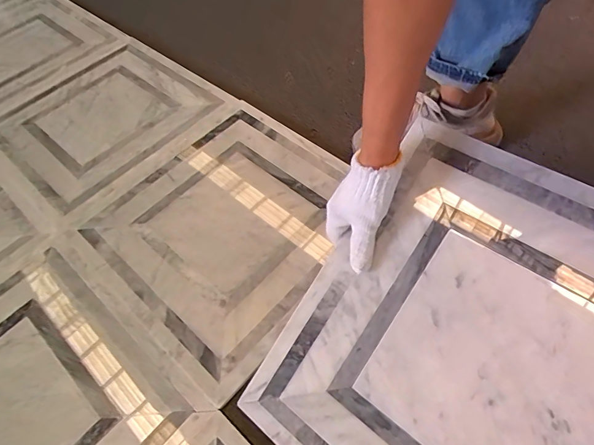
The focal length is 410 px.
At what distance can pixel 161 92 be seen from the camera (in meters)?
0.835

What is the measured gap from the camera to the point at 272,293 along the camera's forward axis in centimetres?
57.5

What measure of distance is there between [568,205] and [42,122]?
2.972ft

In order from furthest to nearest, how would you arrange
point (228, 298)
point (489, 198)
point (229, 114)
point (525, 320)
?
point (229, 114) > point (228, 298) > point (489, 198) > point (525, 320)

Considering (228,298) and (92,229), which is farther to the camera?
(92,229)

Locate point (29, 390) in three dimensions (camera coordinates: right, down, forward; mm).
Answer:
(-340, 215, 539)

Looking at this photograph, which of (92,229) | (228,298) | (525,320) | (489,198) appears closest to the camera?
(525,320)

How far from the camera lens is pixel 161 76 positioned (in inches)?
34.10

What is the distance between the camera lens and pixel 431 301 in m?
0.416

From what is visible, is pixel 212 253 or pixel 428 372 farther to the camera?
pixel 212 253

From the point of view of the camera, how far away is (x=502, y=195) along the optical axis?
0.413 m

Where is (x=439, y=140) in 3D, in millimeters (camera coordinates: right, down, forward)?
(163, -94, 458)

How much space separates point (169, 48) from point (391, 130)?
69.7 centimetres

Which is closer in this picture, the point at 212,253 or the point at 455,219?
the point at 455,219

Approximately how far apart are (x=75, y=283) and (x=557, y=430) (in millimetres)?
614

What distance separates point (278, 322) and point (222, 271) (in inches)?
4.73

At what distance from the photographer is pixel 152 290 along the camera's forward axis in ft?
1.971

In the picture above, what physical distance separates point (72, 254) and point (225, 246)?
0.789ft

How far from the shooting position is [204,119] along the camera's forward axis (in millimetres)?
776

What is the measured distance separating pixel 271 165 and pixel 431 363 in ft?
1.388

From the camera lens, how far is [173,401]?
1.680 ft

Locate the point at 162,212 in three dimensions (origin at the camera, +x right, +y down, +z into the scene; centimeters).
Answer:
(-21.8, -1.5, 67.7)

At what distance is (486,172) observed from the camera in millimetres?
427
